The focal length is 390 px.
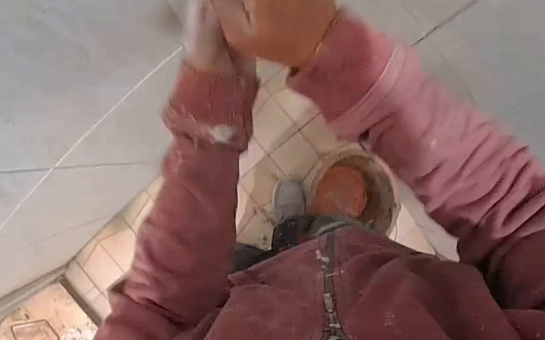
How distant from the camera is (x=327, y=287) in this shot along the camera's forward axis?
0.287 meters

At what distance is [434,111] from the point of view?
0.243 m

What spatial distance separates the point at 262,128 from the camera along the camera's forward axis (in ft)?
3.952

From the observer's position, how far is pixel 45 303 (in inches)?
44.47

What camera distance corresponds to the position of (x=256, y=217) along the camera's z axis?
47.21 inches

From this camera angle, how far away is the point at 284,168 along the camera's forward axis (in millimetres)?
1213

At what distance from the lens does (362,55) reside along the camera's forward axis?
0.779 feet

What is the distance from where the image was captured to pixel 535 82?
335 mm

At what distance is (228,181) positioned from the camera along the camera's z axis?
33.7 centimetres

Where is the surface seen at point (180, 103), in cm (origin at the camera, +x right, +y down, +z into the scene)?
(-8.1, -5.8, 33.1)
